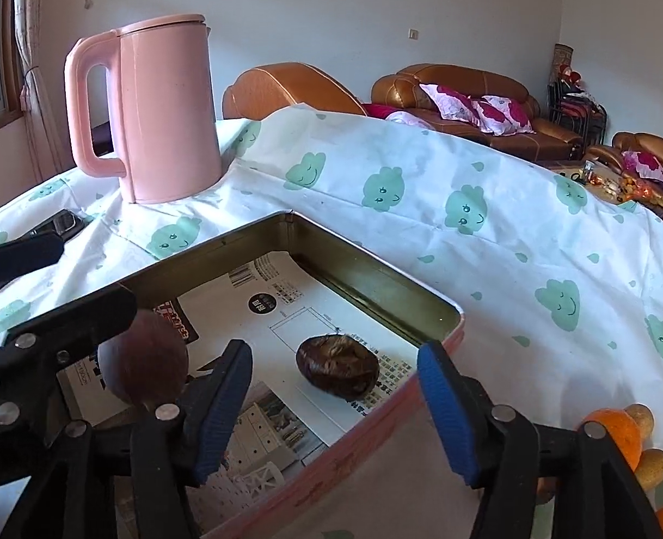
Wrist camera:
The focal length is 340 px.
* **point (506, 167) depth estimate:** 311 millimetres.
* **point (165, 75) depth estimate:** 276 millimetres.
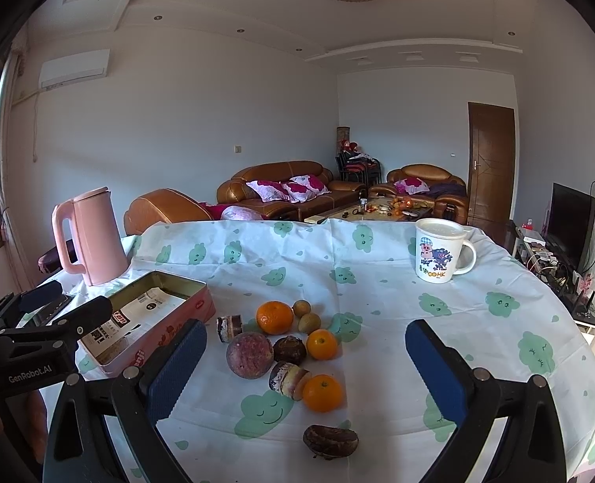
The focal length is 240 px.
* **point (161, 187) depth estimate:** 2279 millimetres.
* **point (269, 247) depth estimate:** 519 millimetres.
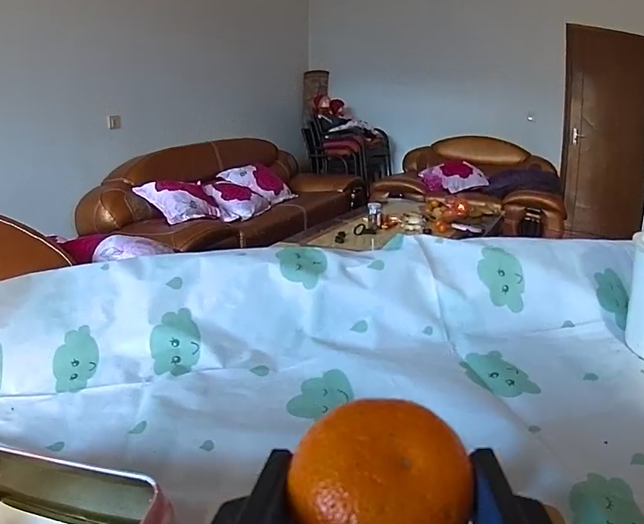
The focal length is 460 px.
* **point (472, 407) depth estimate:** 255 millimetres.
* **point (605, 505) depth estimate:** 163 millimetres.
